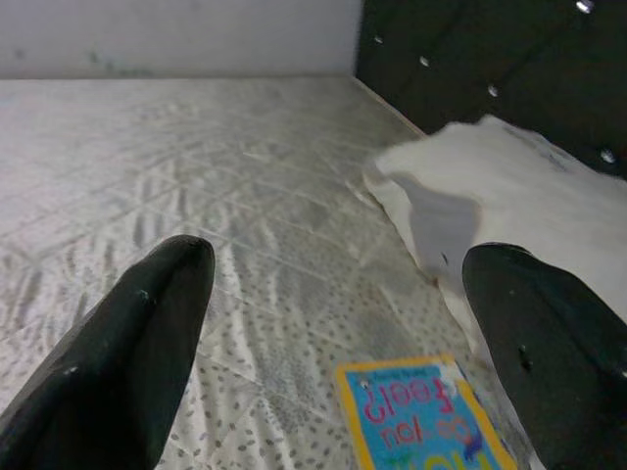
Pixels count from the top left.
**Quick one: the spot at (397, 202) nearer the lens than the spot at (442, 53)?
Options: Yes | No**
Yes

**Seen from the camera, which is farther off, the spot at (350, 215) or the spot at (429, 174)?
Options: the spot at (429, 174) | the spot at (350, 215)**
the spot at (350, 215)

**how far is the spot at (429, 174) from the spot at (442, 53) in real life
Options: 79.5 cm | 47.7 cm**
47.7 cm

